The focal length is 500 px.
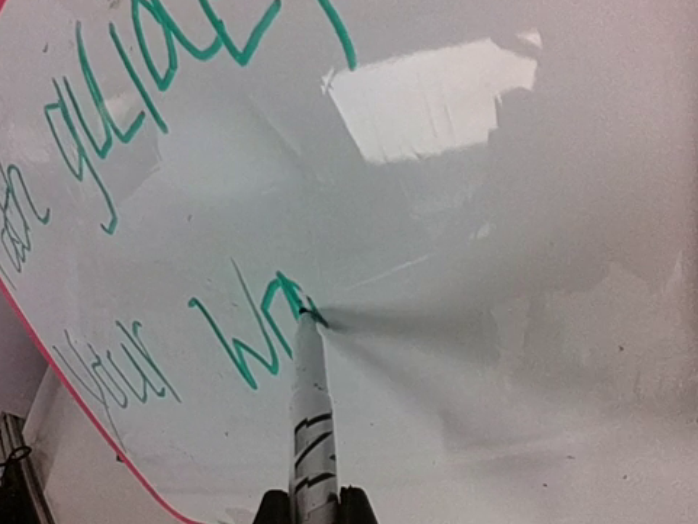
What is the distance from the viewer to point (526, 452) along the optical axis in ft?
0.429

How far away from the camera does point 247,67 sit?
0.113 meters

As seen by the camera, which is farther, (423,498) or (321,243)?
(423,498)

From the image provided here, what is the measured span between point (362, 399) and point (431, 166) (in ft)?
0.252

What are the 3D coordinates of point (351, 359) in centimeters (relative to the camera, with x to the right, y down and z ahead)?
(0.1, 2.8, 14.1)

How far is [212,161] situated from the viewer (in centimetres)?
13.2

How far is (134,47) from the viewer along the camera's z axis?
123mm

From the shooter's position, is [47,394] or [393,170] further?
[47,394]

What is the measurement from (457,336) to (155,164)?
0.100 meters

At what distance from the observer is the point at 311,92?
108mm

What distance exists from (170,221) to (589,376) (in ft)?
0.425

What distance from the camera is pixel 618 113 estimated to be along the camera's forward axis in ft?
0.277

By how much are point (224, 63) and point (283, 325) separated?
7.7 centimetres

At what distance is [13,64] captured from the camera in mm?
149

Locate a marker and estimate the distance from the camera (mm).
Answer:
(311, 428), 105 mm

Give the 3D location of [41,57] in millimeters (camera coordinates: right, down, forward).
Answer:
(-106, -72, 141)

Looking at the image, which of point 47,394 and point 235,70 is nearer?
point 235,70

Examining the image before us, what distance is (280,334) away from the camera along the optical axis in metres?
0.151
